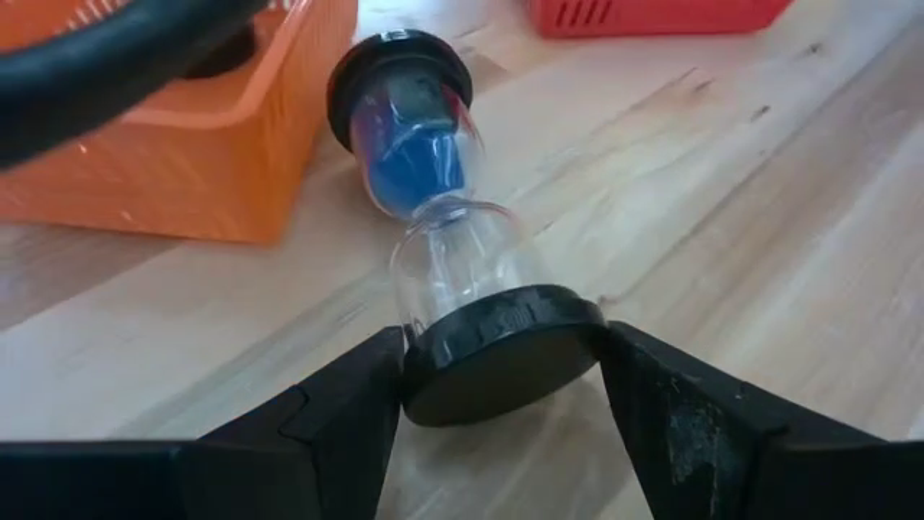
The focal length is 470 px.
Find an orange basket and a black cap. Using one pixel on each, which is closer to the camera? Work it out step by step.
Orange basket: pixel (188, 171), depth ≈ 11.4 cm
Black cap: pixel (506, 348), depth ≈ 9.0 cm
Compare the depths: 9.0 < 11.4
Closer to the camera: black cap
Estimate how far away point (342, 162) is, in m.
0.17
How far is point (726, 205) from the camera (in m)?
0.17
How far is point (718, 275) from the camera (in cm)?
15.1
